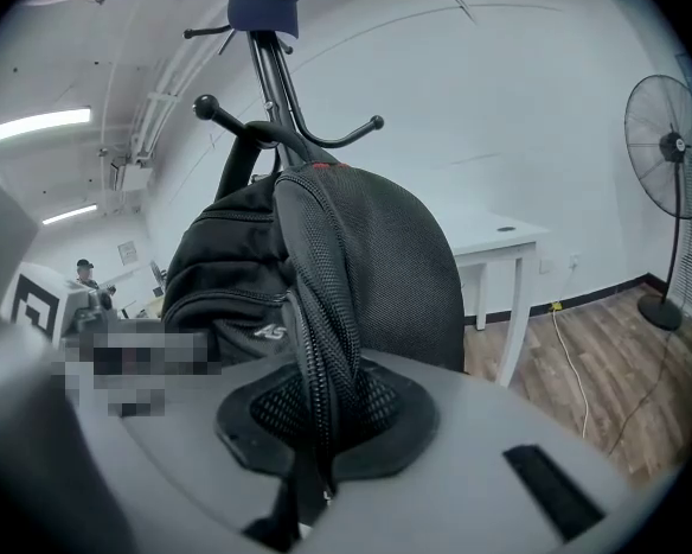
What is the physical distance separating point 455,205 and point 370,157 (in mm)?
590

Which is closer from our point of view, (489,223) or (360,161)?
(489,223)

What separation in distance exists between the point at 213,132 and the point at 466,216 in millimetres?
2413

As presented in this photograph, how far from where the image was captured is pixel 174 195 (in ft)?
6.29

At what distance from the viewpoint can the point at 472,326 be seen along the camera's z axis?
110.0 centimetres

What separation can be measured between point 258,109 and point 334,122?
0.76m

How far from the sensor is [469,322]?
1.11 m

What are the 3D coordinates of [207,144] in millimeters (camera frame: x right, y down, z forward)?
(-1507, -1440, 1326)

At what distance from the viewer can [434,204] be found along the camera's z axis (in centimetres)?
94.9

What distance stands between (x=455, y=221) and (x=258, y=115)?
5.497 ft

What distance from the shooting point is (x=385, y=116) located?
32.33 inches

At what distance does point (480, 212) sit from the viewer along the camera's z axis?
0.86m

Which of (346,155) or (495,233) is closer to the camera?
(495,233)

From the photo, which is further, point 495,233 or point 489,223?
point 489,223

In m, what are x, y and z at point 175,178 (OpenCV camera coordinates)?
(-2.538, -1.433, 1.770)

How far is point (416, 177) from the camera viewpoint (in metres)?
0.92

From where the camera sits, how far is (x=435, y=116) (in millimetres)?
729
